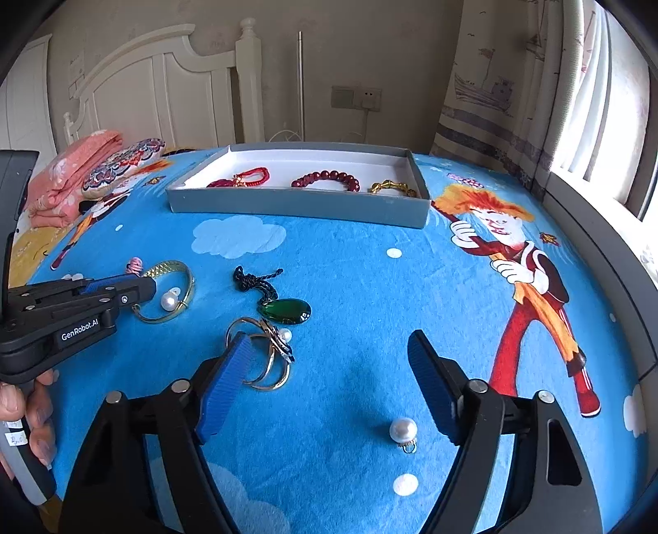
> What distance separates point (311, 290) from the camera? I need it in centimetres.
From the viewpoint of this photo, point (311, 290) is 18.0 cm away.
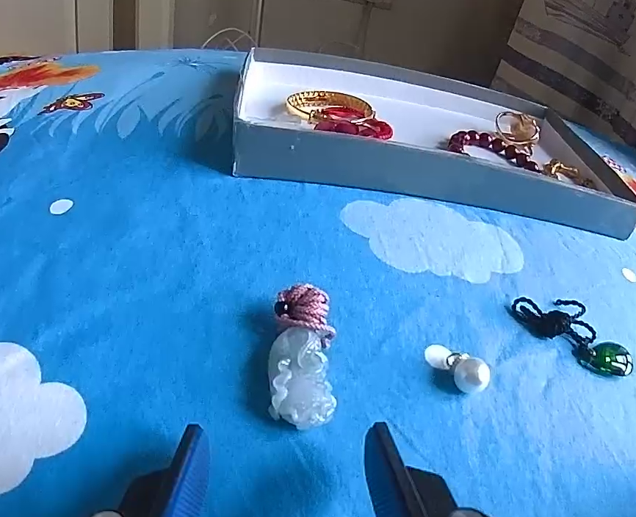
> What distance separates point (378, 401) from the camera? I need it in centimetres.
From the viewpoint of this photo, point (378, 401) is 15.2 cm away.
